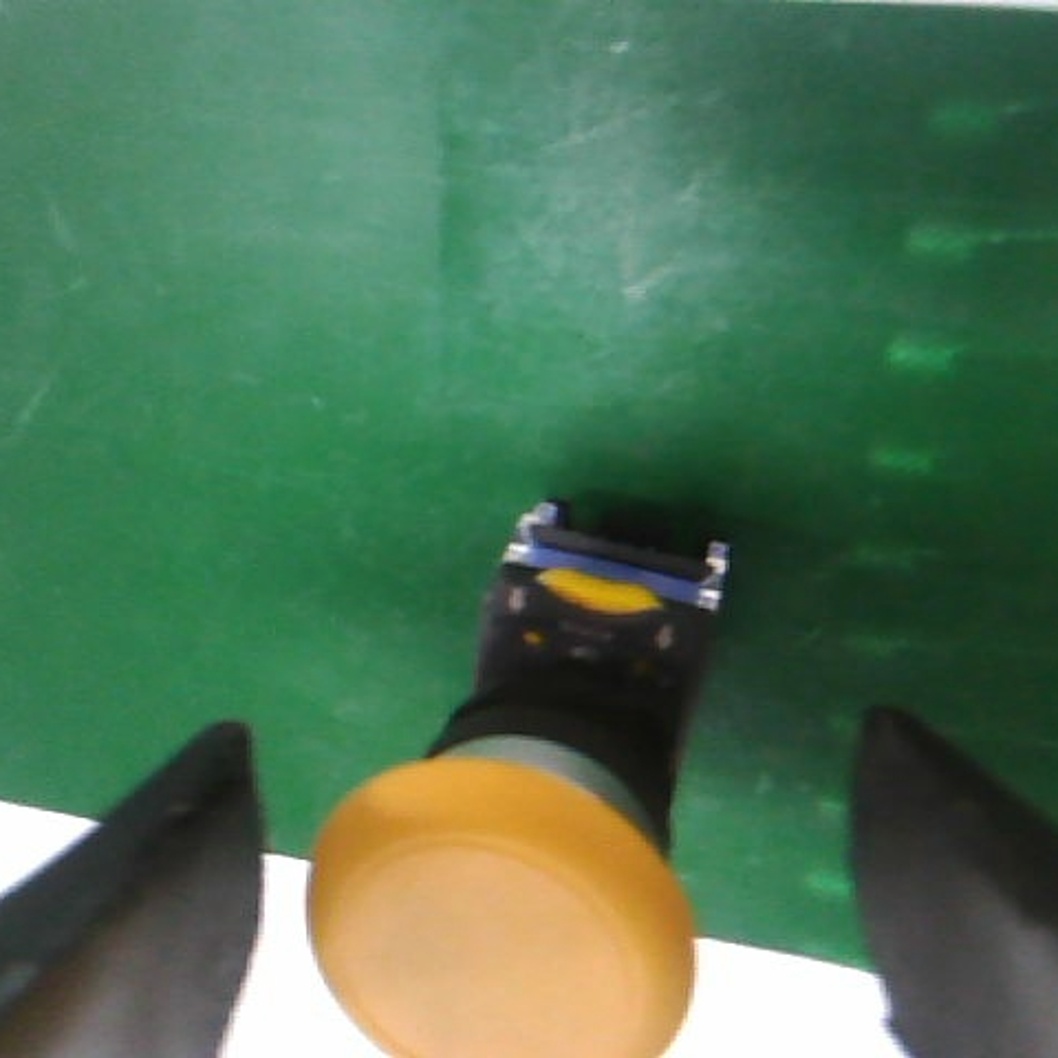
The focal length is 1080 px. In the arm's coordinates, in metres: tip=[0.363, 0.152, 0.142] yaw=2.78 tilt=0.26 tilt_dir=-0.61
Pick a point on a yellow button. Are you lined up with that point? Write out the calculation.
Yellow button: pixel (497, 915)
Where the gripper would land: (578, 801)
Error right in the image ≈ -0.004 m
Error up in the image ≈ -0.003 m
Image right, in the arm's axes = (cos(yaw), sin(yaw)) = (cos(2.78), sin(2.78)) = (-0.935, 0.354)
Image up, in the arm's axes = (-sin(yaw), cos(yaw)) = (-0.354, -0.935)
Move = error right * image right + error up * image up = -0.004 * (-0.935, 0.354) + (-0.003) * (-0.354, -0.935) = (0.005, 0.001) m
New position = tip + move = (0.363, 0.152) + (0.005, 0.001) = (0.368, 0.153) m
Distance to move = sqrt(0.005^2 + 0.001^2) = 0.005 m
Lined up (within 0.02 m)? 0.005 < 0.02, so yes
